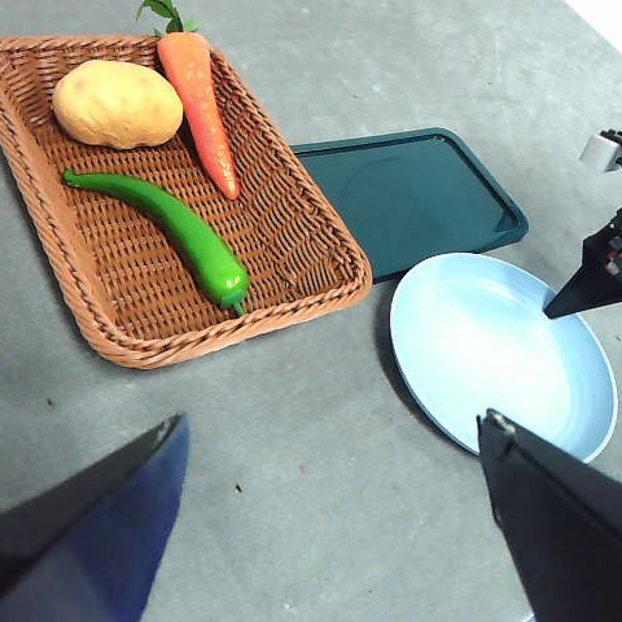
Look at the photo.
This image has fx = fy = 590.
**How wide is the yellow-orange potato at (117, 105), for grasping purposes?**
Around 2.4 inches

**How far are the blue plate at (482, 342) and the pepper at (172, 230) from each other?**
Around 10.3 inches

